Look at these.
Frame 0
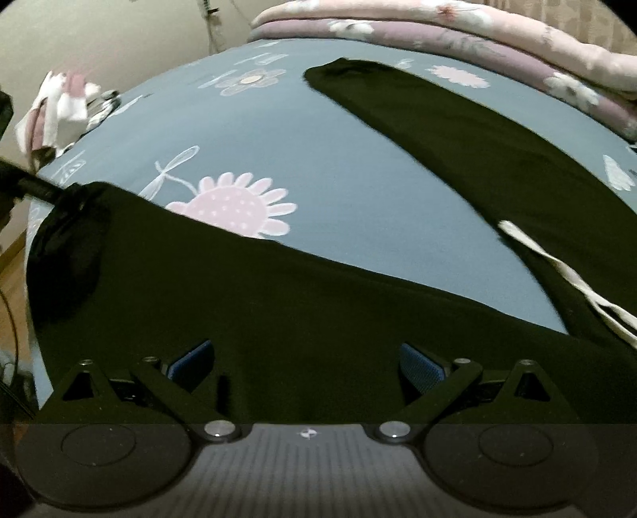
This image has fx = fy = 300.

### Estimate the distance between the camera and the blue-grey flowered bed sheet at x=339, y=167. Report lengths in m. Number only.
0.294

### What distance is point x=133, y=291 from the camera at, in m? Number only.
0.217

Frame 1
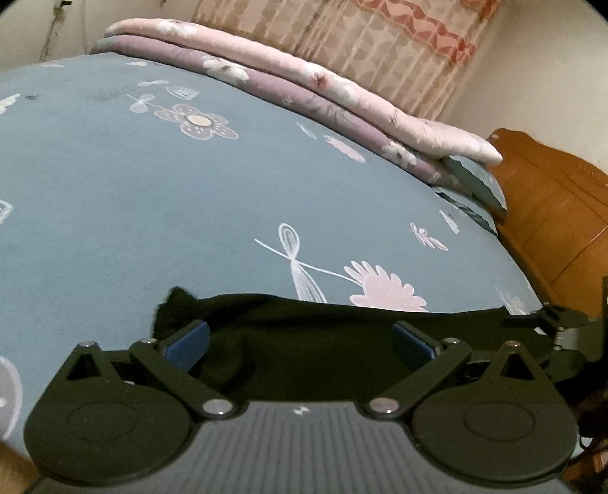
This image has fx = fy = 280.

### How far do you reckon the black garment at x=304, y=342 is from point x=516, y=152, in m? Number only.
1.781

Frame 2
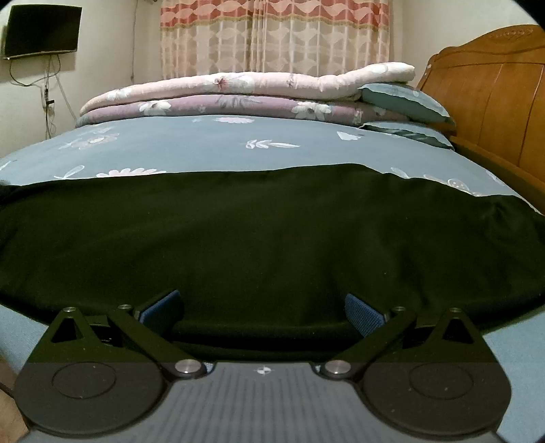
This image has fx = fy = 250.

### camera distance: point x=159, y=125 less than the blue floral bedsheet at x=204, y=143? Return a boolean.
False

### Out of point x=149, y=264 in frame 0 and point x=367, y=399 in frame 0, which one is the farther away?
point x=149, y=264 in frame 0

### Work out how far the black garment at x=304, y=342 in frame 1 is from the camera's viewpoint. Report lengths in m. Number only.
0.218

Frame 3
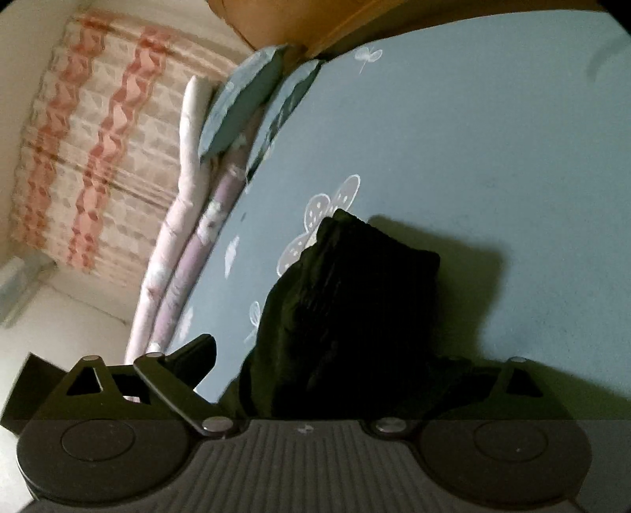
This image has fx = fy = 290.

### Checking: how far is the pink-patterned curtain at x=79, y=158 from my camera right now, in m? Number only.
1.905

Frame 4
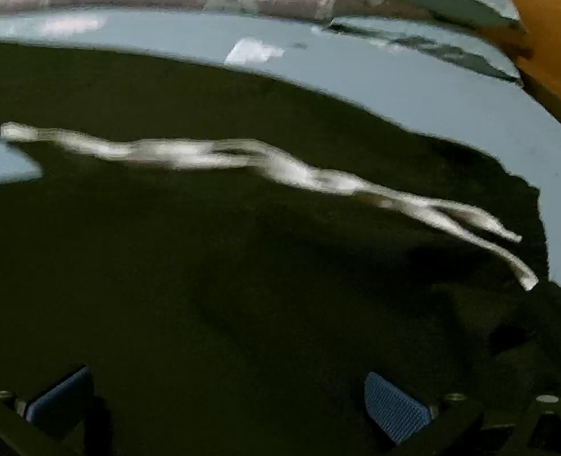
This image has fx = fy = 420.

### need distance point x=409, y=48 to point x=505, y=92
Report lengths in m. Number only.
0.217

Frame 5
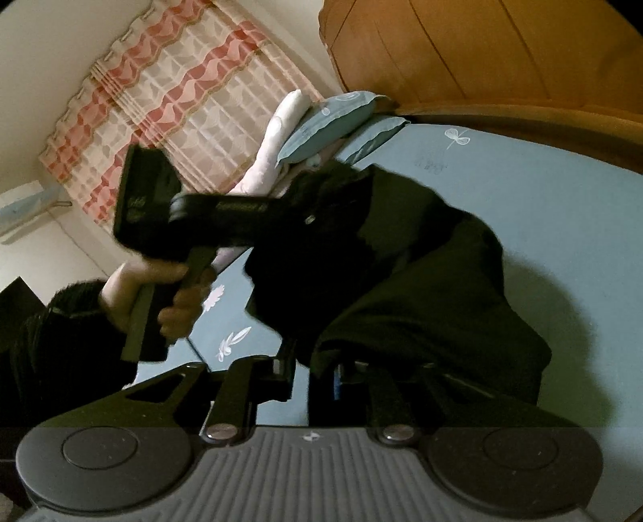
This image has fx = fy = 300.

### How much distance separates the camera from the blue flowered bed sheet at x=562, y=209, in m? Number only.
0.249

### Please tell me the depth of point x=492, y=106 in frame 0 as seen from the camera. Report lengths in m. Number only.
0.381

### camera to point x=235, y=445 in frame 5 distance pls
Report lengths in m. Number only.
0.053

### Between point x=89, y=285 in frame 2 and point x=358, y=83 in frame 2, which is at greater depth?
point x=358, y=83 in frame 2

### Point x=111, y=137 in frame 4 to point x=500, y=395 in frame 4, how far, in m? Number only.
0.298

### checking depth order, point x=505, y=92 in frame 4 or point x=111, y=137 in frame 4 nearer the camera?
point x=111, y=137 in frame 4

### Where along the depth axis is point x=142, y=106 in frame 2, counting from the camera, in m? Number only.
1.102

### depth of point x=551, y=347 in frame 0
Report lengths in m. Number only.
0.134

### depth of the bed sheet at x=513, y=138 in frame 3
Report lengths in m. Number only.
0.120

